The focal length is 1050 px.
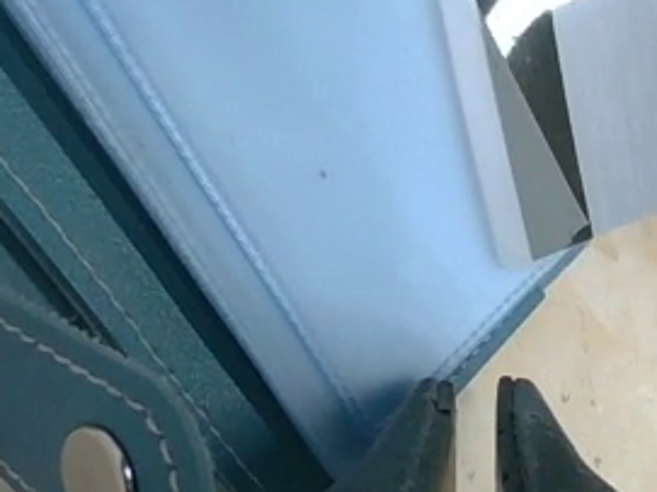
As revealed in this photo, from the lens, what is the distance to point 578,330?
6.78 inches

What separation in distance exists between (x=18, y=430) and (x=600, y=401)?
98 millimetres

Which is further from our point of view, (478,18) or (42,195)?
(478,18)

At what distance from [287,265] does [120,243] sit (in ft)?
0.070

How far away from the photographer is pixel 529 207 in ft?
0.517

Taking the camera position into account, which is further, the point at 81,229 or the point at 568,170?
the point at 568,170

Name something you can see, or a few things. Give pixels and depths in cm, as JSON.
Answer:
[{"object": "credit card", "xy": [566, 6], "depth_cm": 15.7}]

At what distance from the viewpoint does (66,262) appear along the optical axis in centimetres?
12.4

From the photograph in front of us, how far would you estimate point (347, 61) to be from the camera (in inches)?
5.54

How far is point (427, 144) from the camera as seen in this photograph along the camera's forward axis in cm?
14.8

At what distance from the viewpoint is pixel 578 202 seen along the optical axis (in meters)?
0.163

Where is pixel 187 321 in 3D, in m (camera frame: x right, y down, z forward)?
(-0.017, 0.009, 0.131)

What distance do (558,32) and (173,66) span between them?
2.43 inches

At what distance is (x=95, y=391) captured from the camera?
0.105 metres

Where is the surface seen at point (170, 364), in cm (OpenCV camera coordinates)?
(-1.9, 1.4, 13.0)

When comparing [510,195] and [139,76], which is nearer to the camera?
[139,76]

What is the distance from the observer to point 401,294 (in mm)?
146
